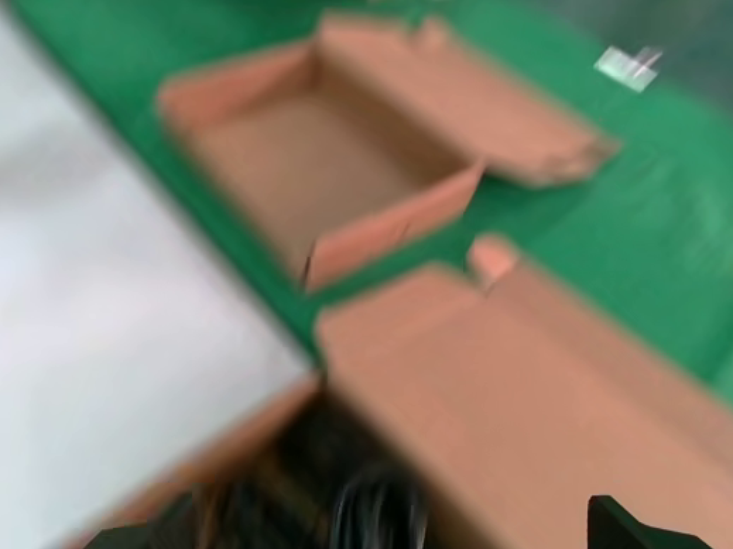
Point 154,359 vs point 483,109: is the first one farther from the camera? Answer: no
Compute the depth of point 239,280 in camera coordinates. Report lengths in mm. Answer: approximately 457 millimetres
Camera-to-point 492,174 range? Report lengths in mm. Answer: approximately 564 millimetres
How far away from the viewer does point 478,208 sit? Report lengths in mm. Answer: approximately 527 millimetres
More than 200 millimetres between the camera and point 720,326? Answer: yes
What is the distance between the camera and point 95,288? Report lengths in mm. Answer: approximately 439 millimetres
How distant is point 483,109 from point 95,288? Report lengths in mm. Answer: approximately 444 millimetres
